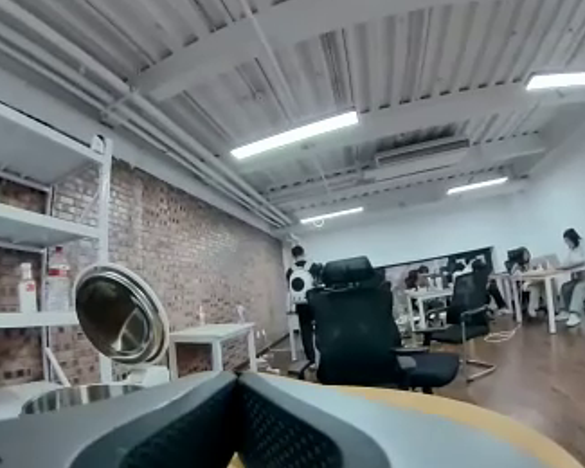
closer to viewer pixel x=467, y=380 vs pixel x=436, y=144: Pixel x=467, y=380.
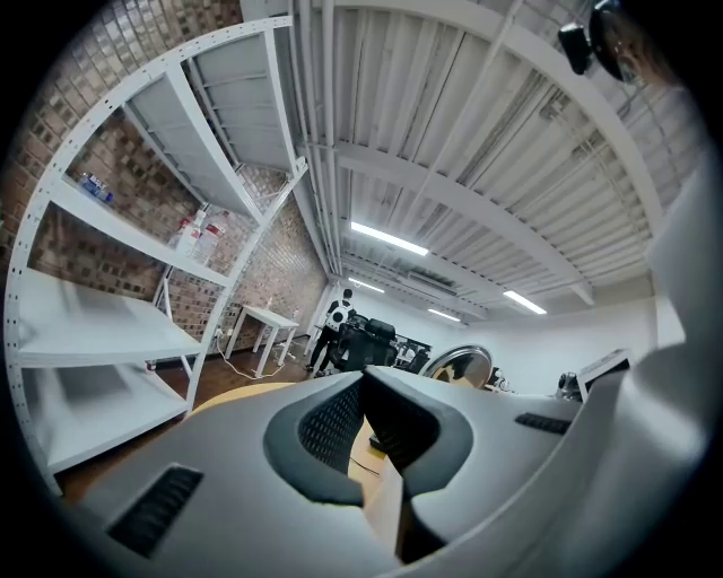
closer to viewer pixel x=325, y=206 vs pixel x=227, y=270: Pixel x=227, y=270.
